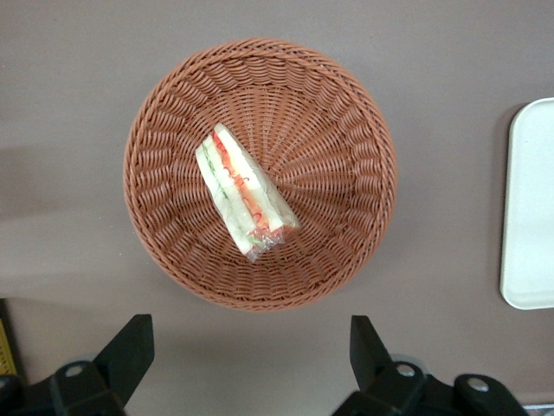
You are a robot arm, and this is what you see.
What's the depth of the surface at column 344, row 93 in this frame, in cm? 33.7 cm.
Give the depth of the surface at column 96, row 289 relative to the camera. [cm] 44.7 cm.
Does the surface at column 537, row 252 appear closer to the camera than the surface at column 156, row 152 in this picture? No.
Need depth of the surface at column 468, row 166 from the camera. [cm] 40.6 cm.
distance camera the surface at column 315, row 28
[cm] 37.1 cm.
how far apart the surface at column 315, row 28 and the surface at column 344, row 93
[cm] 9.5 cm.
